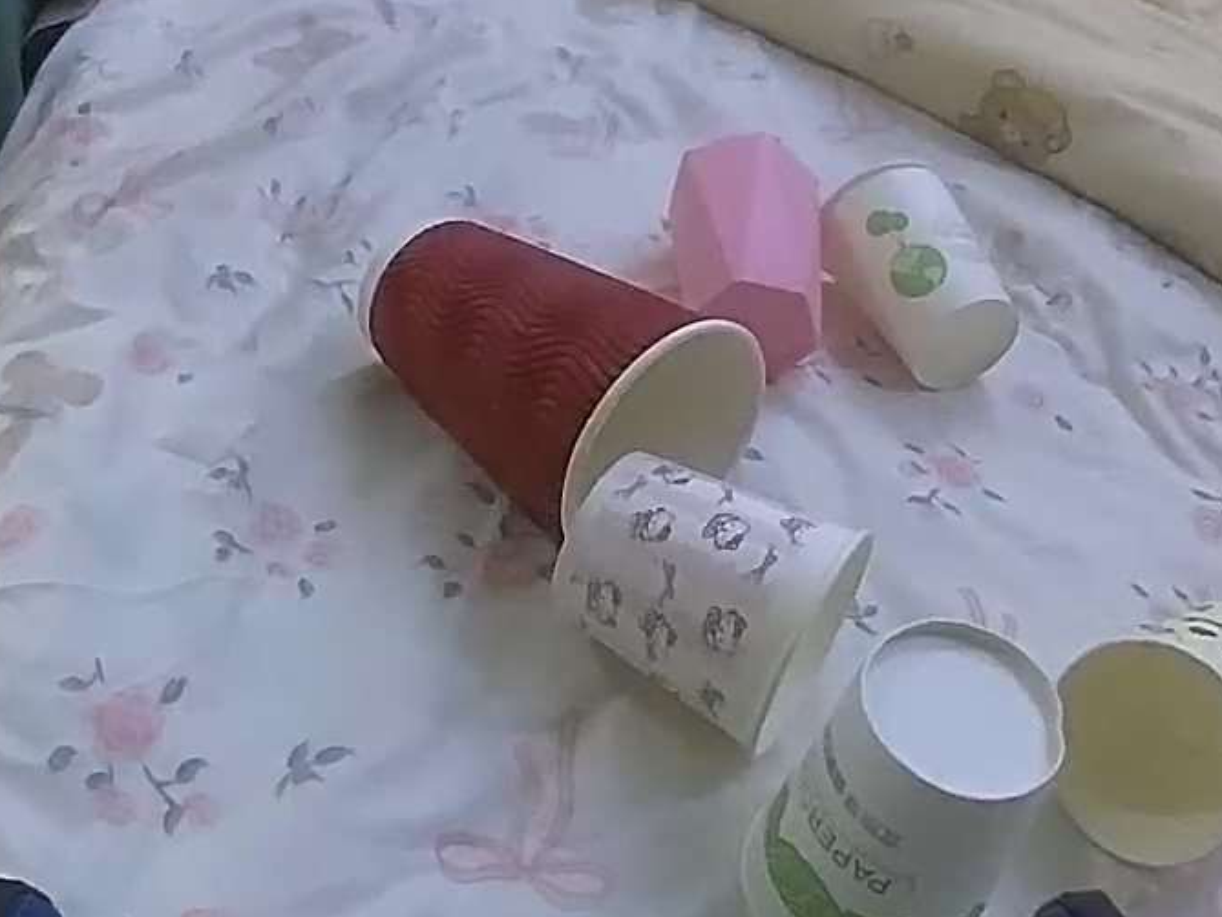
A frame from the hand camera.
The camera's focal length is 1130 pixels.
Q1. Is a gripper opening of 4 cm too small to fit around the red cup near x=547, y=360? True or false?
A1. true

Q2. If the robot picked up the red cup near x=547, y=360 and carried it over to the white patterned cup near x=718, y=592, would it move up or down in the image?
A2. down

